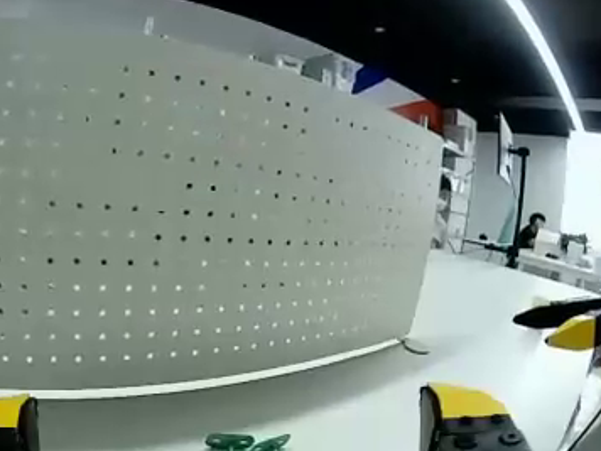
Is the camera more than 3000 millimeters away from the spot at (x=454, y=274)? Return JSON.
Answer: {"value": false}
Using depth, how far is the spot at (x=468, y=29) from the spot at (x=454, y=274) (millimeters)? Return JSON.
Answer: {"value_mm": 2784}
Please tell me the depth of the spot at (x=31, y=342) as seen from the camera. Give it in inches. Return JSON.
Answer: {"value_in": 9.9}
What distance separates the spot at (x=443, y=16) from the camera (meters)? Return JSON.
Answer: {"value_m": 2.732}
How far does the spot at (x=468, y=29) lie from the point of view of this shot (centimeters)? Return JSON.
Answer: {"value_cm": 287.7}
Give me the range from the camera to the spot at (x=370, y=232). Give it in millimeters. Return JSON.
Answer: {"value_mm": 503}
